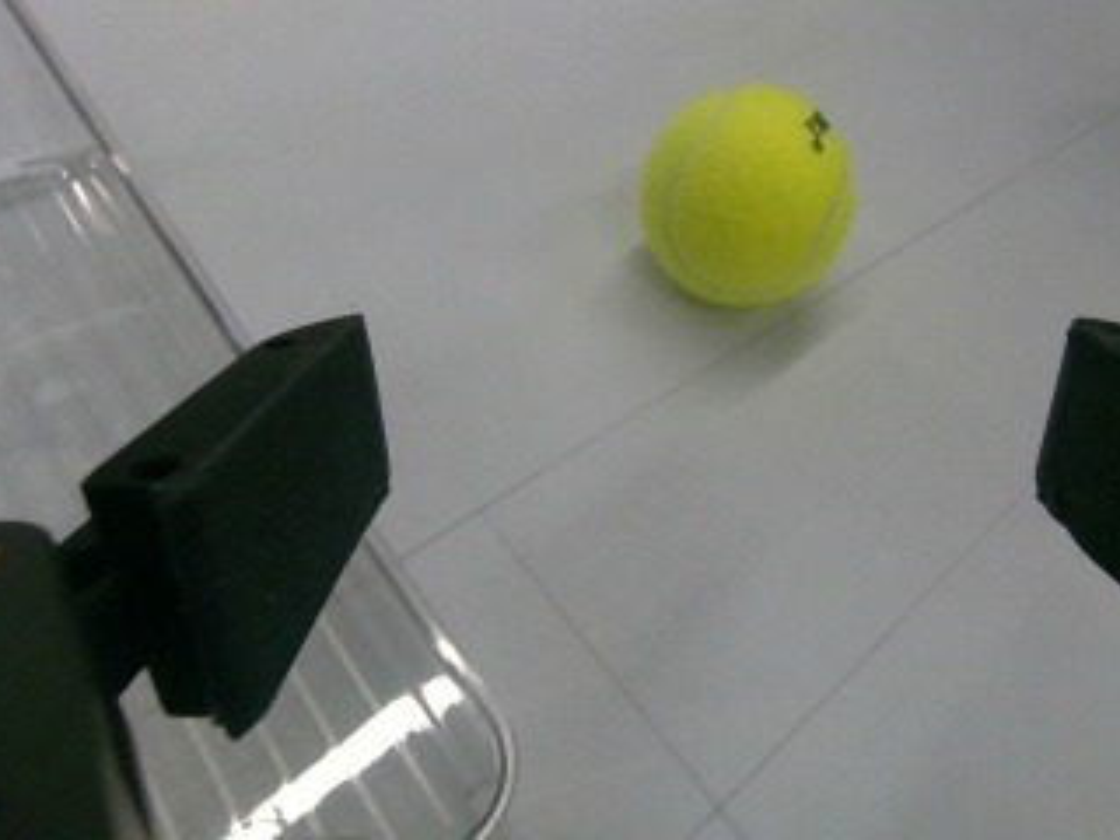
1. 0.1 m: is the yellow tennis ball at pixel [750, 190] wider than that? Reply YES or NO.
NO
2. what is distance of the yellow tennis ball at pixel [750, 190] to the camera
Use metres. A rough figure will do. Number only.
0.21
